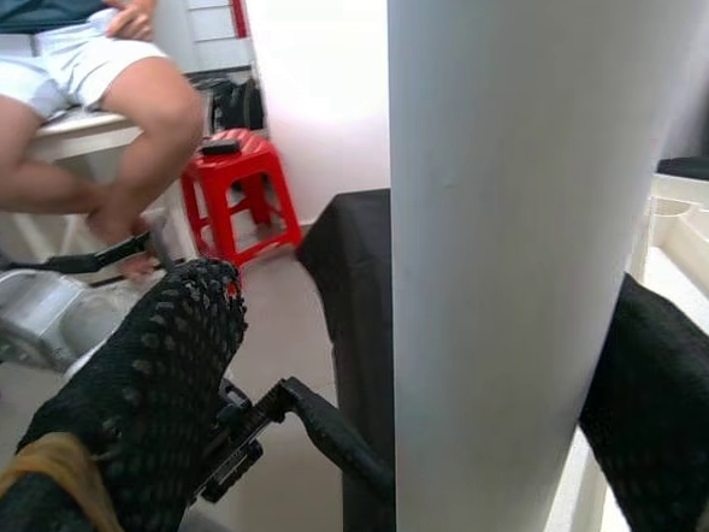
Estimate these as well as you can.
Range to the point at (210, 327) in centimeters?

8.1

What's the distance to the point at (442, 438) from the camera position in centimeters?

8.0

Give the 3D distance separating the point at (58, 436) and the point at (692, 219). In centimeters, please.

53.2

